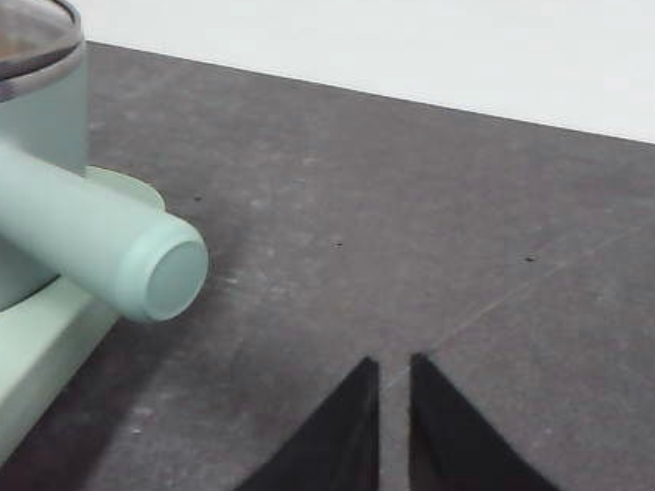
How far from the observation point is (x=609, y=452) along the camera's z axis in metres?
0.315

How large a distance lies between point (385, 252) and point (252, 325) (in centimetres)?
11.4

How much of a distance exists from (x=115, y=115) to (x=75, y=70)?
1.093ft

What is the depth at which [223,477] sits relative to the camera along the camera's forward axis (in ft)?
0.935

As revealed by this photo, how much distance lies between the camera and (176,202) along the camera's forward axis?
0.474 m

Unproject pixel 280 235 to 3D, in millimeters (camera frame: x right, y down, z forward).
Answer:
(-30, -7, 452)

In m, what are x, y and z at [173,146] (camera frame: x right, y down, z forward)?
(-0.118, -0.076, 0.550)

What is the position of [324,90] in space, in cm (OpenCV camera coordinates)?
(-0.3, -15.9, 71.3)

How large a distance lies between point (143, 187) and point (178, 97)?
29.9 cm

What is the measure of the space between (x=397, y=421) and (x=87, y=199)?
17.4 cm

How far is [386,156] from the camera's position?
58.5cm

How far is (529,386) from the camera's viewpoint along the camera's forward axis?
35.0 cm

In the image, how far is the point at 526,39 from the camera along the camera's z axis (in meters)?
0.670

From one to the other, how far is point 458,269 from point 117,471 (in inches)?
9.28

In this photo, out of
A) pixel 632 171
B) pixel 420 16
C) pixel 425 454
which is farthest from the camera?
pixel 420 16

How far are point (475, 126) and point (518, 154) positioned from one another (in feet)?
0.229

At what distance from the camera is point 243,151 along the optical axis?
557 millimetres

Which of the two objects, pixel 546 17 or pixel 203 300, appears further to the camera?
pixel 546 17

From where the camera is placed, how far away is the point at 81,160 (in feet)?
0.957

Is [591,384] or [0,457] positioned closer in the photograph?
[0,457]

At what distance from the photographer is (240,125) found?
60.4cm

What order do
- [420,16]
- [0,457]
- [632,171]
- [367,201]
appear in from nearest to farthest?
[0,457] → [367,201] → [632,171] → [420,16]

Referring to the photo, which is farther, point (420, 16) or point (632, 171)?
point (420, 16)
